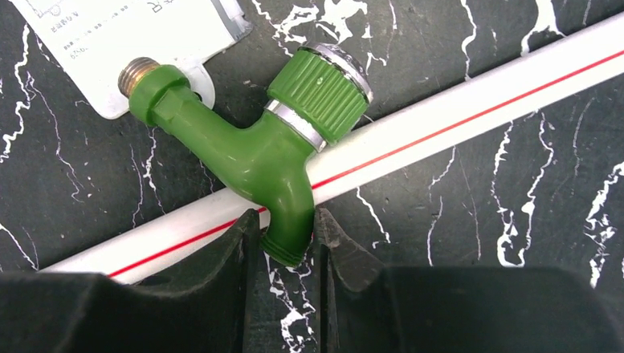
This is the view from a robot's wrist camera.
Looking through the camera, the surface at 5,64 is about 15.4 centimeters away.
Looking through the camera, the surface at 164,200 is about 17.8 centimeters away.
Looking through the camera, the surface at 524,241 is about 20.0 centimeters away.
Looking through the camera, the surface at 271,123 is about 13.5 centimeters away.
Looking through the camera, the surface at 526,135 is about 18.2 centimeters away.
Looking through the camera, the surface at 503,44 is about 16.7 centimeters away.
